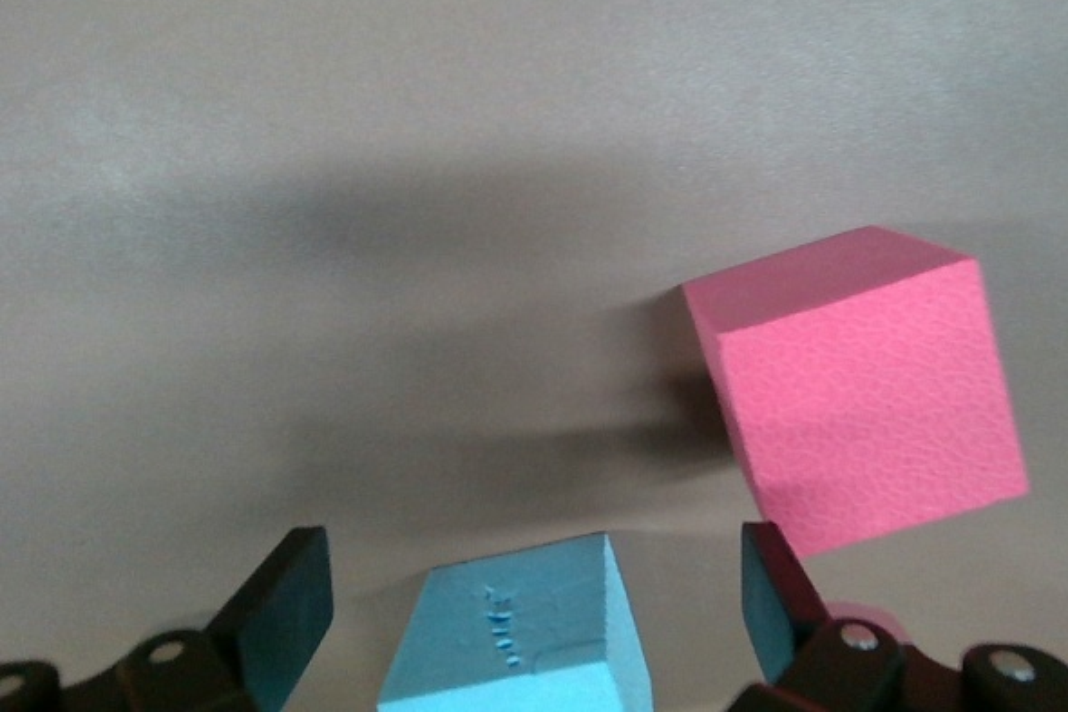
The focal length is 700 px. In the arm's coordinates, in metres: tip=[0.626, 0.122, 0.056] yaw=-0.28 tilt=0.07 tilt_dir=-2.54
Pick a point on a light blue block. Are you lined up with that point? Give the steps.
Light blue block: at (516, 624)
Where the gripper would land: (556, 434)
Offset right in the image ≈ -0.009 m
Offset up in the image ≈ -0.042 m
Image right, in the arm's axes = (cos(yaw), sin(yaw)) = (cos(-0.28), sin(-0.28)) = (0.961, -0.276)
Image up, in the arm's axes = (-sin(yaw), cos(yaw)) = (0.276, 0.961)
Move = offset right * image right + offset up * image up = -0.009 * (0.961, -0.276) + (-0.042) * (0.276, 0.961) = (-0.020, -0.038) m
New position = tip + move = (0.626, 0.122) + (-0.020, -0.038) = (0.606, 0.084) m
Length of the move = sqrt((-0.020)^2 + (-0.038)^2) = 0.043 m
Lined up (within 0.02 m)? 0.043 >= 0.02, so no
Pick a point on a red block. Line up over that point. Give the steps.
Red block: at (853, 406)
Where the gripper would land: (556, 434)
Offset right in the image ≈ 0.073 m
Offset up in the image ≈ 0.030 m
Image right, in the arm's axes = (cos(yaw), sin(yaw)) = (cos(-0.28), sin(-0.28)) = (0.961, -0.276)
Image up, in the arm's axes = (-sin(yaw), cos(yaw)) = (0.276, 0.961)
Move = offset right * image right + offset up * image up = 0.073 * (0.961, -0.276) + 0.030 * (0.276, 0.961) = (0.078, 0.009) m
New position = tip + move = (0.626, 0.122) + (0.078, 0.009) = (0.704, 0.131) m
Length of the move = sqrt(0.078^2 + 0.009^2) = 0.079 m
Lined up to begin with (within 0.02 m)? 0.079 >= 0.02, so no
